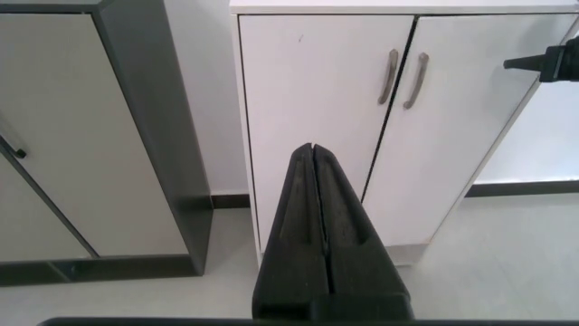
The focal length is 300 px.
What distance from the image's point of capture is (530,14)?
0.383 m

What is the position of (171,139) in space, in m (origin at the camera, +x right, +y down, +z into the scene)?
(-0.241, -0.058, 0.600)

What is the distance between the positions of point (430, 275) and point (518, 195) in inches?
19.66

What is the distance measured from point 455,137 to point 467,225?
22.17 inches

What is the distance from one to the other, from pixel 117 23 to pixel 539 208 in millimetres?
1291

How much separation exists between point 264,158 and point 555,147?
972 millimetres

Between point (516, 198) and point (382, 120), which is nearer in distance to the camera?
point (382, 120)

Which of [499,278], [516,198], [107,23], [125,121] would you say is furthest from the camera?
[516,198]

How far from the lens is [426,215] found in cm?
69.0

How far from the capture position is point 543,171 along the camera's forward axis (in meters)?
1.003

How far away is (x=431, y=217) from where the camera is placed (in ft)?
2.289

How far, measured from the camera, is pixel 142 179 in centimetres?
54.4

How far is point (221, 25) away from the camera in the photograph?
1.982 feet

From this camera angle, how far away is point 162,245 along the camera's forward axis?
2.291 feet

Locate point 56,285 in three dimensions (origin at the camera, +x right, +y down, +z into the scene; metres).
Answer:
(-0.626, 0.317, 0.785)

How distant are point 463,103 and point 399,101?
4.32 inches

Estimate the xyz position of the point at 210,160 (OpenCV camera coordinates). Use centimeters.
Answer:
(-23.0, -2.0, 85.7)

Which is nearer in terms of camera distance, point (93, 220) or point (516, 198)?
point (93, 220)

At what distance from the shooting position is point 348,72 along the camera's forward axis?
42.5 cm

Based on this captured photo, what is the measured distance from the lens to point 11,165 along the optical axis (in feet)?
1.632

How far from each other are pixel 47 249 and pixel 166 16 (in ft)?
1.925

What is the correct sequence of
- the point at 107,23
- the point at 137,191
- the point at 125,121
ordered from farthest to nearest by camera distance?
the point at 137,191 → the point at 125,121 → the point at 107,23

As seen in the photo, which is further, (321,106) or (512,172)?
(512,172)
